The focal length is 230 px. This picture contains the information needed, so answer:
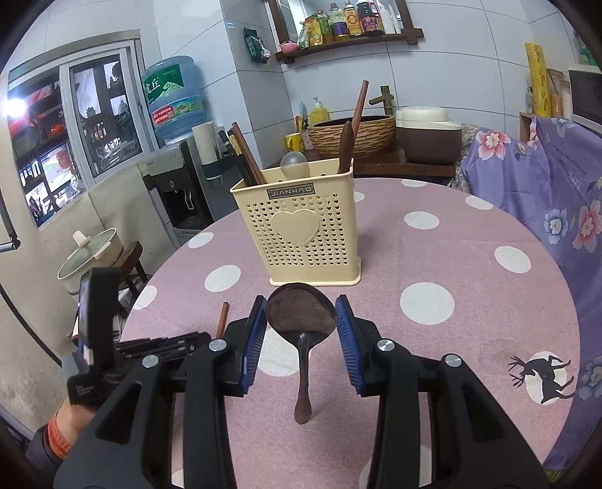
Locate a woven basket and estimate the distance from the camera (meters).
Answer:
(375, 138), 0.746 meters

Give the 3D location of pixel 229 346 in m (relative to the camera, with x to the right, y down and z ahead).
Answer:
(-0.027, 0.039, 0.077)

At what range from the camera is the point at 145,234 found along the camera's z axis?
963 mm

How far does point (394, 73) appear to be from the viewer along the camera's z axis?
835 mm

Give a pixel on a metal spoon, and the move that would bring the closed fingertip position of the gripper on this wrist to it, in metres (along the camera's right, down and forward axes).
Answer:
(301, 314), offset (-0.001, -0.003, -0.023)

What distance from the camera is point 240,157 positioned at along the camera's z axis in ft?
0.958

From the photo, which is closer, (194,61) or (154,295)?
(154,295)

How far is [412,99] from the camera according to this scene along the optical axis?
0.880m

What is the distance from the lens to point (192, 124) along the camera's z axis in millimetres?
843

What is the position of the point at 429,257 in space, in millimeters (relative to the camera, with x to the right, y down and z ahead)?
(191, 22, 307)

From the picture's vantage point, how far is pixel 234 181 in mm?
1073

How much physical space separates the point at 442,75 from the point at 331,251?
3.684 feet

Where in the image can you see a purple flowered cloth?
(564, 210)

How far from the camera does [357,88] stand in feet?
3.157

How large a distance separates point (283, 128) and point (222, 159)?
433 mm

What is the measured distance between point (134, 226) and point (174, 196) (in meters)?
0.253

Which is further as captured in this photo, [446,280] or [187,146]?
[187,146]

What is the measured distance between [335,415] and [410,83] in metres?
1.248

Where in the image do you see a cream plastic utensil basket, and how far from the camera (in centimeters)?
[301, 233], 27.2 centimeters

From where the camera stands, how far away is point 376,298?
275 millimetres

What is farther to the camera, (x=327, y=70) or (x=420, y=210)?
(x=327, y=70)
